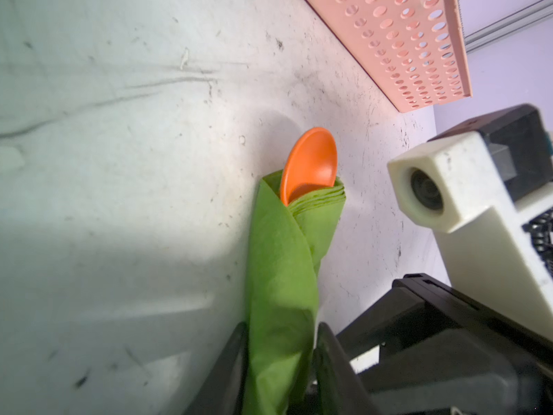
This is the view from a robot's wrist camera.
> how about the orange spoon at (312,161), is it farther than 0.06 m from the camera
yes
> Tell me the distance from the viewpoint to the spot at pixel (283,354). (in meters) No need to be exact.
0.08
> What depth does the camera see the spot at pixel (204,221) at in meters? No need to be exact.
0.09
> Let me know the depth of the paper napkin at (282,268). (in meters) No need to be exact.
0.09
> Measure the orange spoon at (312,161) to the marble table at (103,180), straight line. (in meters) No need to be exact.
0.09
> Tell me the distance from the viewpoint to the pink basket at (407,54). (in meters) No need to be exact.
0.22
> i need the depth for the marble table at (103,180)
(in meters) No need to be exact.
0.07
